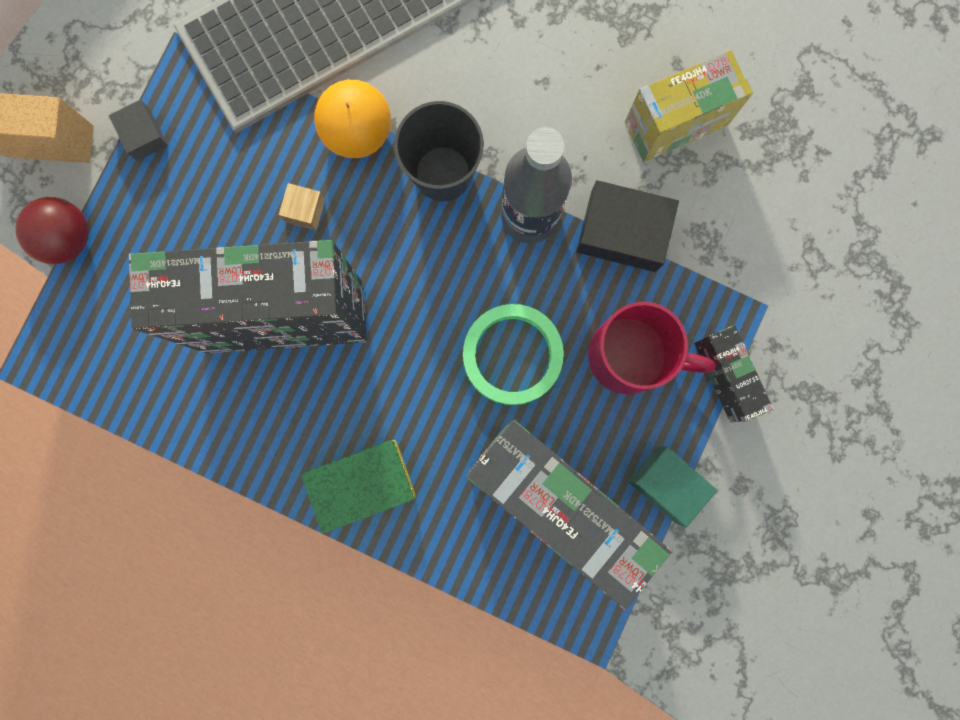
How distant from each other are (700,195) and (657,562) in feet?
1.355

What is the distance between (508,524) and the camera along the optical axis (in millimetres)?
963

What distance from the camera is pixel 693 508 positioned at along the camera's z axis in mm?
908

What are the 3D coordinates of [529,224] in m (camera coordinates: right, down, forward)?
(0.046, -0.127, 0.903)

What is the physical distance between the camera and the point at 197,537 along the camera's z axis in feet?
5.214

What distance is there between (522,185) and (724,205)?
0.893ft

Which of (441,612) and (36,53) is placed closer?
(36,53)

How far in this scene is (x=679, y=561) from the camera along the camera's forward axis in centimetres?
96.0

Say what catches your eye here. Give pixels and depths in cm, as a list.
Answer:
- box (734,376): 91.1 cm
- cube (302,206): 95.7 cm

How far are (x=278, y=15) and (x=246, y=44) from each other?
0.147 feet

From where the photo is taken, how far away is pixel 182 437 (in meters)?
0.970

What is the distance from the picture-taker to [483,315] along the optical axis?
3.138 feet

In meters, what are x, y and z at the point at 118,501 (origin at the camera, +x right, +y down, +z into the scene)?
(-0.599, 0.234, 1.594)

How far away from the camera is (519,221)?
0.905 m

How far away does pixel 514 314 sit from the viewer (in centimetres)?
95.7

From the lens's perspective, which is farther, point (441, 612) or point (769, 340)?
point (441, 612)

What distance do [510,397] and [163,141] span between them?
44.0cm

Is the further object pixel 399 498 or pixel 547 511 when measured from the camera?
pixel 399 498
